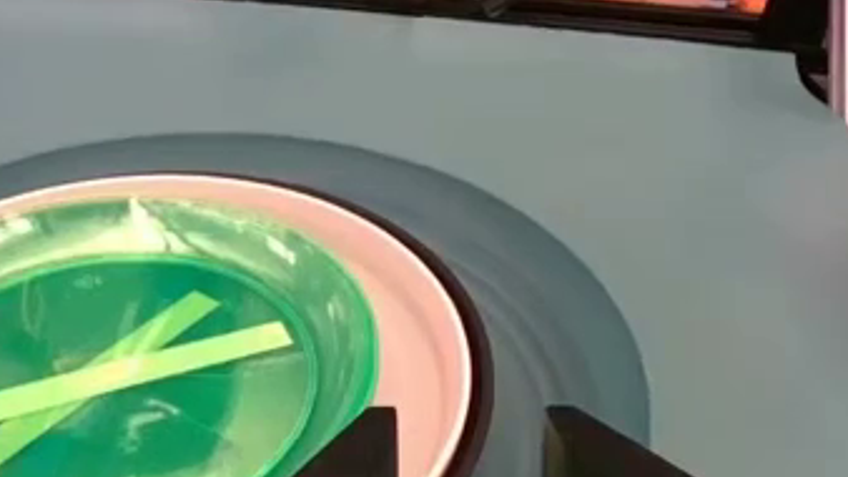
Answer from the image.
Q: Estimate how much forward motion is left before the fingertips draw even with the white plate at (422, 350). (Unit: cm) Reply in plain English.
A: About 12.6cm along the axis.
Q: Give me the depth of the small bright green plate at (116, 387). (Unit: cm) Reply in plain English.
A: Roughly 23.2cm.
Q: How far does the white plate at (422, 350) sit to either side of the jaws? (Unit: cm) Reply in plain English.
A: It comes to 0.1cm left.
Q: For the small bright green plate at (116, 387), what's the left/right correction for the gripper? (Unit: cm) Reply in plain English.
A: 8.9cm left.
Q: Where does the black plate at (477, 405) sit, left or right, with respect to the gripper? Reply in plain English.
A: Should be right.
